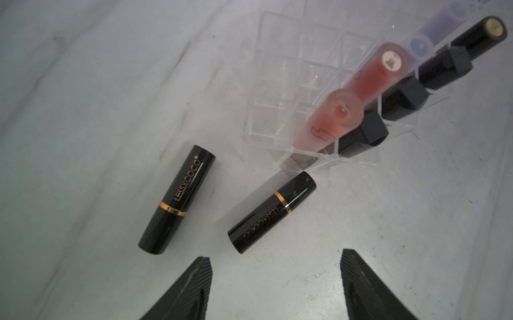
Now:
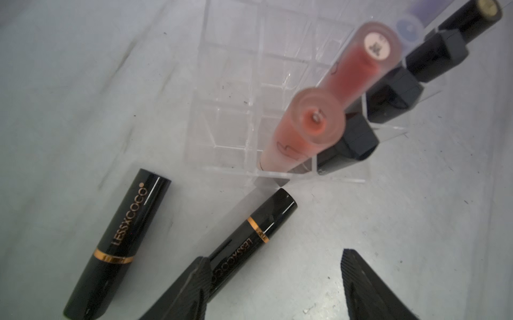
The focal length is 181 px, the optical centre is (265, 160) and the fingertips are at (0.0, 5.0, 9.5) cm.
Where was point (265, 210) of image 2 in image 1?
[289, 187]
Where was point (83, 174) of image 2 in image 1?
[149, 146]
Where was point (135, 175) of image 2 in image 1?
[189, 150]
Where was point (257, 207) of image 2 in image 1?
[283, 185]
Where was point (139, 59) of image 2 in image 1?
[192, 57]
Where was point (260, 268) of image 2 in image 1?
[281, 236]
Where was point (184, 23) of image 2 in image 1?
[229, 28]
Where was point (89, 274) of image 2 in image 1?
[156, 220]
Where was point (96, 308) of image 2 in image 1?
[160, 245]
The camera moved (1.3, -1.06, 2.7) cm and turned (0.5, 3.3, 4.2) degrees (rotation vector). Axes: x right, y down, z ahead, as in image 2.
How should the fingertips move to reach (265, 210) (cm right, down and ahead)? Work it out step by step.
Same point in image 1: (289, 187)
Lens distortion: small
With the camera's turn undone = (289, 187) rotated by (-0.5, -3.3, -4.2) degrees = (280, 187)
Shift in y = 187 − 210 = -23 px
Pixels from centre = 187 − 160 = 27 px
Depth = (focal length × move down − pixels from centre × move ahead) / shift = (181 × (-1.06) − 27 × 2.7) / (-23) = (-191.86 − 72.9) / (-23) = -264.76 / (-23) = 11.5 cm
Right of the camera ≈ 0.0 cm
Down from the camera ≈ 3.0 cm
Offset = (right, down, depth) − fingertips = (0.0, 3.0, 11.5) − (0.0, 5.0, 9.5) = (0.0, -2.0, 2.0) cm
Between the fingers? no
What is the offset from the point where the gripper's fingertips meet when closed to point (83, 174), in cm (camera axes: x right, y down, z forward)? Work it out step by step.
Same point in image 1: (149, 146)
Lens distortion: small
With the camera's turn undone = (149, 146) rotated by (-0.5, -3.3, -4.2) degrees = (133, 156)
Shift in x = 133 − 83 = 50 px
Pixels from centre = 133 − 265 = -132 px
Depth = (focal length × move right − pixels from centre × move ahead) / shift = (181 × 1.3 − (-132) × 2.7) / 50 = (235.3 − (-356.4)) / 50 = 591.7 / 50 = 11.8 cm
Right of the camera ≈ -12.0 cm
Down from the camera ≈ 0.8 cm
Offset = (right, down, depth) − fingertips = (-12.0, 0.8, 11.8) − (0.0, 5.0, 9.5) = (-12.0, -4.2, 2.3) cm
Between the fingers? no
